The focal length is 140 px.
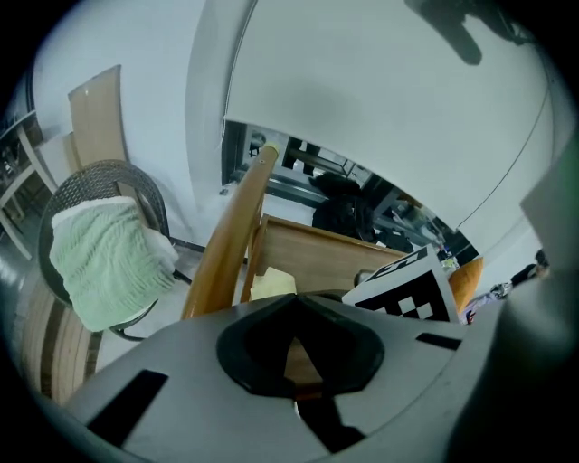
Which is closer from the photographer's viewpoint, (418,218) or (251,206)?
(251,206)

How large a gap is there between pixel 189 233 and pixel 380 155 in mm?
995

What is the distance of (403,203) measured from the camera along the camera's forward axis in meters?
1.193

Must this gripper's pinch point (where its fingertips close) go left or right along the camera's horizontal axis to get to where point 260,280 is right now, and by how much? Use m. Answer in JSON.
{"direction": "left", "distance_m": 0.056}

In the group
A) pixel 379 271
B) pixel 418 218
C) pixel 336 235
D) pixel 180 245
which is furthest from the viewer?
pixel 418 218

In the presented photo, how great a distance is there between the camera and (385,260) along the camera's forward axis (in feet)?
1.033

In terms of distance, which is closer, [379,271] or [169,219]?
[379,271]

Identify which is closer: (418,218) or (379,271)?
(379,271)

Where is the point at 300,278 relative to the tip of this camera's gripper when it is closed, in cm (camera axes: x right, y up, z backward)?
(0.6, -3.1, -11.5)

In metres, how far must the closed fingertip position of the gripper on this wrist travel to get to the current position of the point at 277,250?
0.138

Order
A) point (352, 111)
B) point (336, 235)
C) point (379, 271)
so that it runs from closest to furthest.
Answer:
point (379, 271) < point (336, 235) < point (352, 111)

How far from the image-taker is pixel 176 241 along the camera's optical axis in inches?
28.02

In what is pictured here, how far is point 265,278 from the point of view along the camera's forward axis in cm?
19.4

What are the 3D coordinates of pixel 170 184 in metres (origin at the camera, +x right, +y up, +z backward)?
(-0.466, 0.175, -0.405)

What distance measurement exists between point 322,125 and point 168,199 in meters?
0.688

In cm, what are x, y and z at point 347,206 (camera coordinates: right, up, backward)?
(28.9, 12.1, -68.3)

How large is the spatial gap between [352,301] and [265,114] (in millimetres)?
583

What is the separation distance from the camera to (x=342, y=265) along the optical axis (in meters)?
0.268

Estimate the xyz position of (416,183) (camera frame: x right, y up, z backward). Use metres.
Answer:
(0.614, 0.231, -0.521)

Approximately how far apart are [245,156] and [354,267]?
971 millimetres

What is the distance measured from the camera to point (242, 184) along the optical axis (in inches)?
4.99

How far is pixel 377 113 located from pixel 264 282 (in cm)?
62.9

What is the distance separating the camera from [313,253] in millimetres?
262

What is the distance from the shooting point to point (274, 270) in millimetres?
206

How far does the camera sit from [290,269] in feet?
0.753

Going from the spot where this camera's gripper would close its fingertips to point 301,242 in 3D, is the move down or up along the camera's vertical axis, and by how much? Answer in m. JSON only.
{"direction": "up", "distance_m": 0.027}

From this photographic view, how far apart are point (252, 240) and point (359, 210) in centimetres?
65.5
